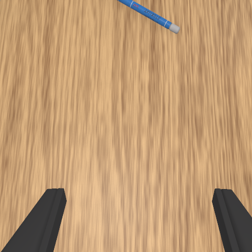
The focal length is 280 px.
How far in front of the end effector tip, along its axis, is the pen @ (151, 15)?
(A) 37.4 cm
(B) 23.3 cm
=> (B) 23.3 cm
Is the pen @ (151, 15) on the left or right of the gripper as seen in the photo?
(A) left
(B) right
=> (B) right
